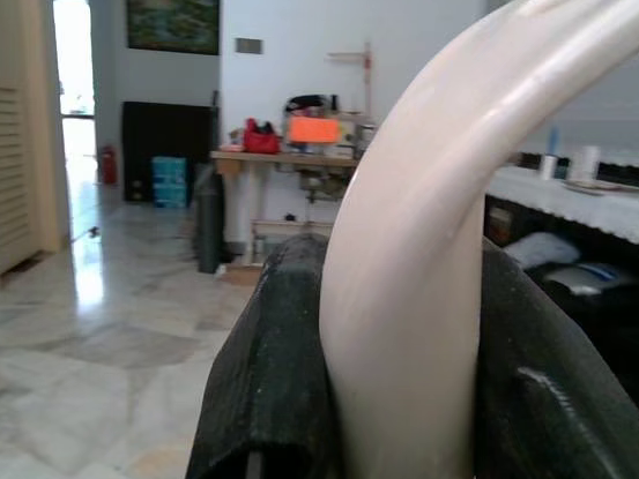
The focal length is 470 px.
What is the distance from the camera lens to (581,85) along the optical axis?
7.0 cm

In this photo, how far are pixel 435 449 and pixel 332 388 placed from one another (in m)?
0.016

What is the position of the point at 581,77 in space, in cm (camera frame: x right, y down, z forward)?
(3.9, -2.4, 6.9)

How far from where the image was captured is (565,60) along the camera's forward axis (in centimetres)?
6.8

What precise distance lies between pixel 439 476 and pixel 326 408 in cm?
1.9

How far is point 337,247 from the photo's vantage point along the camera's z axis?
6.3 centimetres

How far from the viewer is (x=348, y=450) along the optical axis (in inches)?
2.47

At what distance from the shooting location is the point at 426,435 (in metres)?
0.060

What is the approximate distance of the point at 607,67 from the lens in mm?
69

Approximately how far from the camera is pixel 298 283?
70mm

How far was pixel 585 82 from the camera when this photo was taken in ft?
0.228

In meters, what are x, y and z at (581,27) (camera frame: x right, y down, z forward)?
(0.038, -0.031, 0.068)

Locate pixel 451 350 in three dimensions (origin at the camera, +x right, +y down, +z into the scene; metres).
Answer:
(0.016, 0.014, 0.058)

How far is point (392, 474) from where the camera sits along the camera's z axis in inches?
2.45
